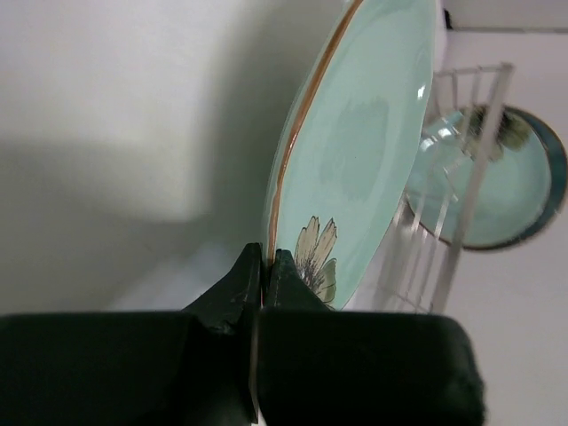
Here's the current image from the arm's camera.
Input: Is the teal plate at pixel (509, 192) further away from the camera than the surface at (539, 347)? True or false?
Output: False.
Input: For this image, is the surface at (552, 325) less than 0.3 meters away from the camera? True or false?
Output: False.
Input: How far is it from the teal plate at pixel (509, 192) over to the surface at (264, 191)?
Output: 0.426 meters.
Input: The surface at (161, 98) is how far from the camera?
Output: 0.111 meters.
